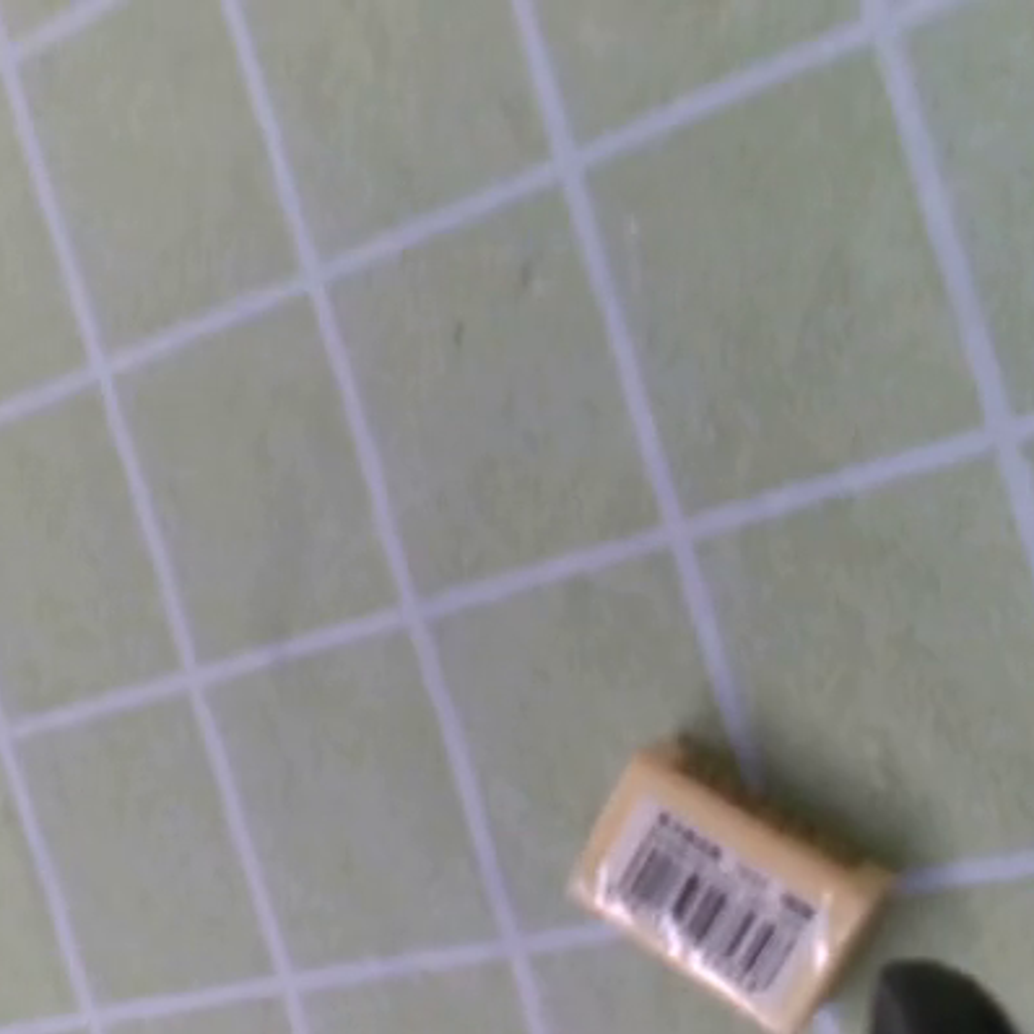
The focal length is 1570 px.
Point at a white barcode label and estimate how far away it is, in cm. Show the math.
Pixel: (707, 902)
Edge pixels: (617, 849), (797, 963)
Apparent size = sqrt((797 - 617)**2 + (963 - 849)**2) = 213 px
Real size ~ 2.5 cm
Distance = focal length * real size / apparent size = 1570 * 2.5 / 213 = 18.4 cm
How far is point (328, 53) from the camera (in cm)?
21.2
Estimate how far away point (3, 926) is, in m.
0.26
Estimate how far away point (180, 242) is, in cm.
22.8
